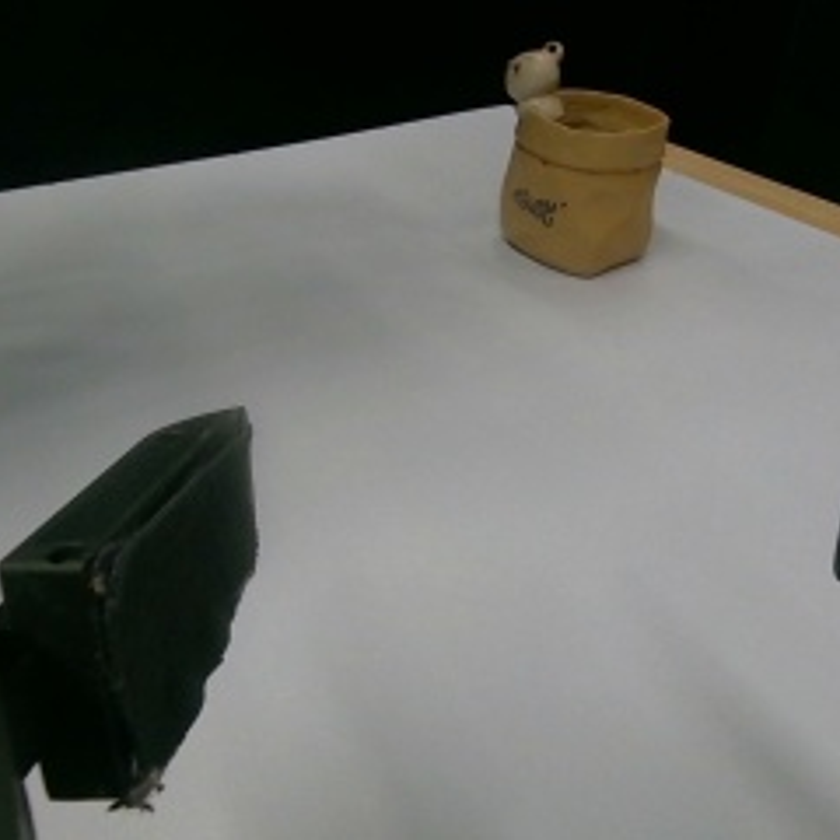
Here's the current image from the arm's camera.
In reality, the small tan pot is 0.076 m wide.
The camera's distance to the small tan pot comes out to 0.365 m.
